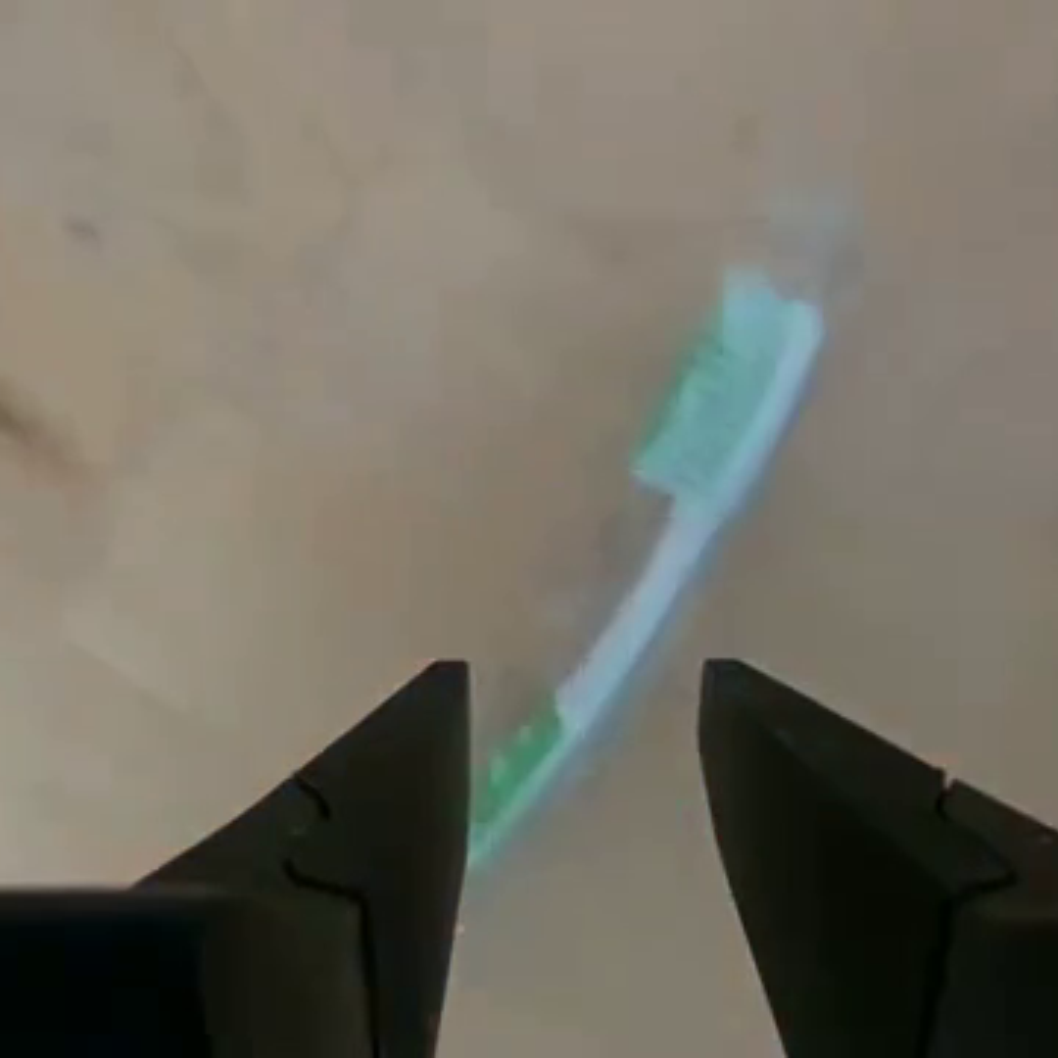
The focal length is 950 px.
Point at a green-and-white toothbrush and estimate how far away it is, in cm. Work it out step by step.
Location: (689, 530)
Endpoints: (516, 829), (783, 296)
Size in pixels = sqrt((783 - 516)^2 + (829 - 296)^2) = 596 px
Real size ≈ 9.7 cm
Distance from the camera = focal length * real size / size in pixels = 950 * 9.7 / 596 = 15.5 cm
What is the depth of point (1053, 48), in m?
0.135
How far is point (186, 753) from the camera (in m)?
0.167
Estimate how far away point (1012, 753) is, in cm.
15.1
